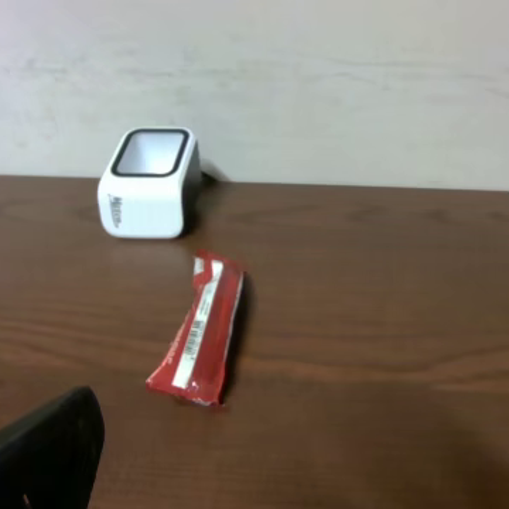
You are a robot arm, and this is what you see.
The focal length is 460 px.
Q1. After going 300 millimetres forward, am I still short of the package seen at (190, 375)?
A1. no

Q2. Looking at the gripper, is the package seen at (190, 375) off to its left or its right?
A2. left

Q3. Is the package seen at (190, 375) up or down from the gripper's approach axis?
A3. down

